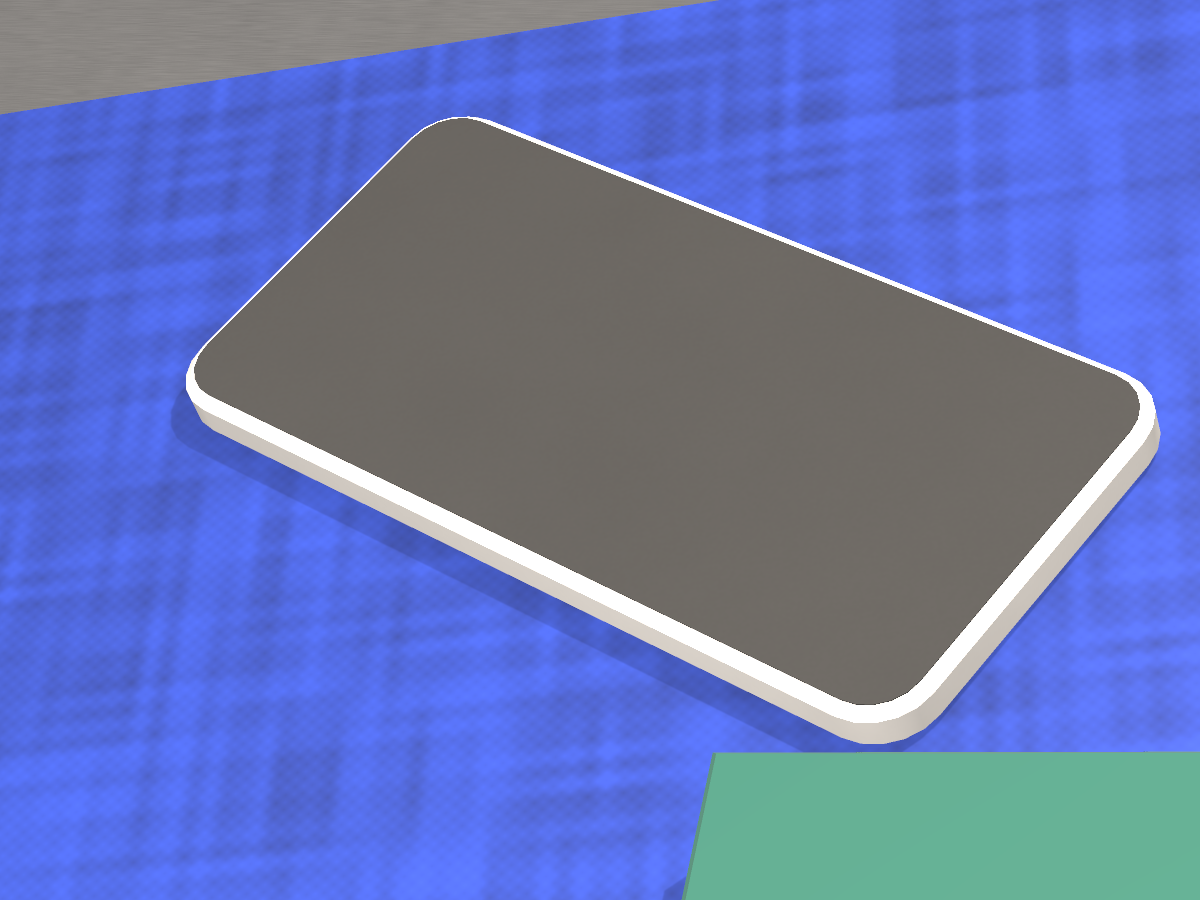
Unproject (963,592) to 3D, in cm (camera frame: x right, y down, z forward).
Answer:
(5.2, 2.1, 55.9)

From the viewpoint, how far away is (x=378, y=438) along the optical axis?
2.005 feet

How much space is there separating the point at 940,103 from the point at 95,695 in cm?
17.0

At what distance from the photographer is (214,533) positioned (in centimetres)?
61.8

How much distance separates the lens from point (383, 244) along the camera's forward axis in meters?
0.641

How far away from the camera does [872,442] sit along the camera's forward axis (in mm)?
584

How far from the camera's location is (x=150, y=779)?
587 millimetres

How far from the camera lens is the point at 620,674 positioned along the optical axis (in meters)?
0.577

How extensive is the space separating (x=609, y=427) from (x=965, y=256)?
0.214 ft

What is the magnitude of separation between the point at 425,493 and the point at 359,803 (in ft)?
0.177

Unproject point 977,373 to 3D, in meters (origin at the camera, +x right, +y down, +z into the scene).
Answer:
(0.057, -0.012, 0.587)

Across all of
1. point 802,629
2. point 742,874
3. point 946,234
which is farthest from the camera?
point 946,234

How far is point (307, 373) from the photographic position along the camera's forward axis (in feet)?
2.052

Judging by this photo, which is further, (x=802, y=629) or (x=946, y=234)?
(x=946, y=234)

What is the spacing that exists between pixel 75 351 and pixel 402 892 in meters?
0.139

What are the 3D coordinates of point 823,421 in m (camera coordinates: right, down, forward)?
(0.034, -0.004, 0.589)

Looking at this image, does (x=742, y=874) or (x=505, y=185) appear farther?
(x=505, y=185)

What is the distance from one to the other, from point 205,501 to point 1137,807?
18.0 cm

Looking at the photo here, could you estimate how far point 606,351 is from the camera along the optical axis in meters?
0.611

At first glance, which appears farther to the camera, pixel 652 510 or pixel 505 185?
pixel 505 185

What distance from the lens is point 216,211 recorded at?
671 mm

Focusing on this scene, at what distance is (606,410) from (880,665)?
7.2 cm

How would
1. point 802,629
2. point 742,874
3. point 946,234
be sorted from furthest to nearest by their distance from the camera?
point 946,234, point 802,629, point 742,874
